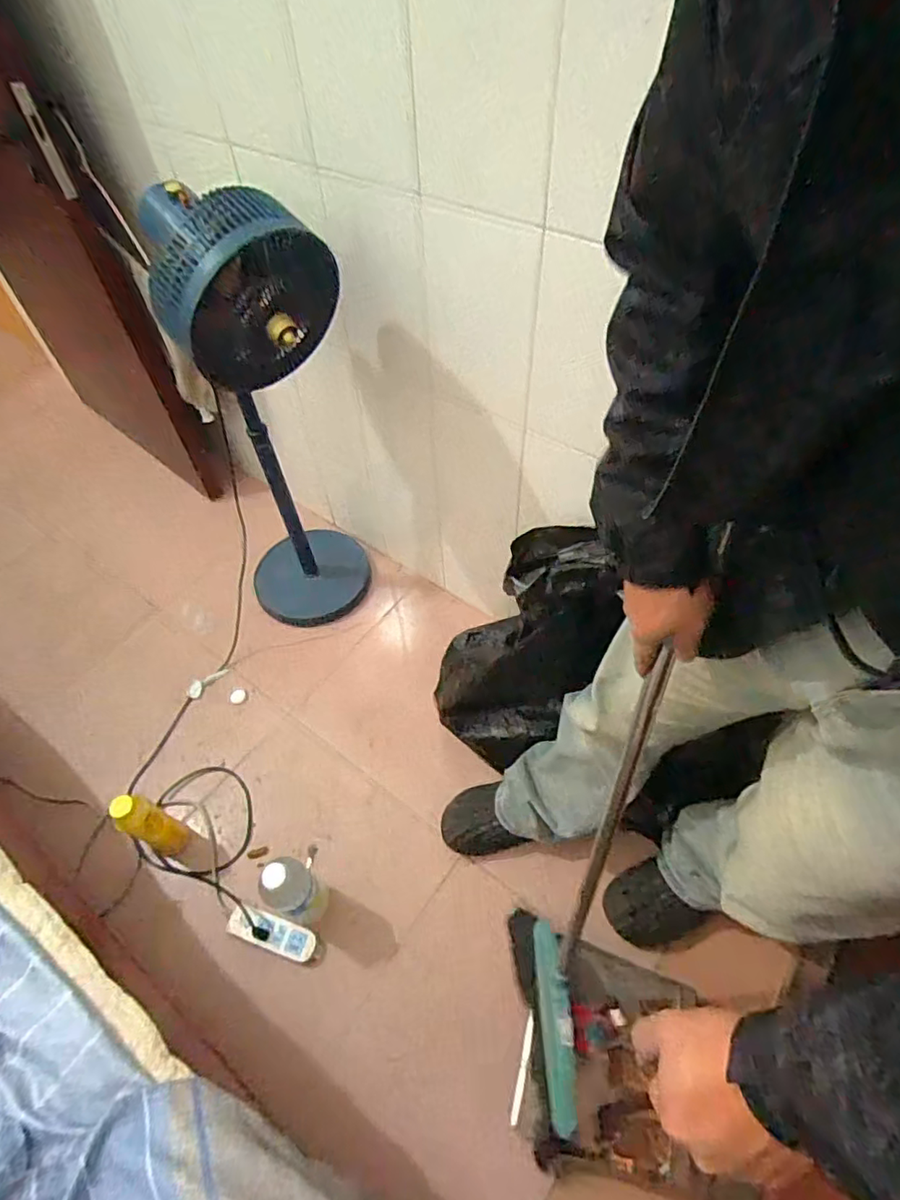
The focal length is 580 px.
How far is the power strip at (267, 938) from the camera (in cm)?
104.5
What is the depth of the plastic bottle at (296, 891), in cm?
100.5
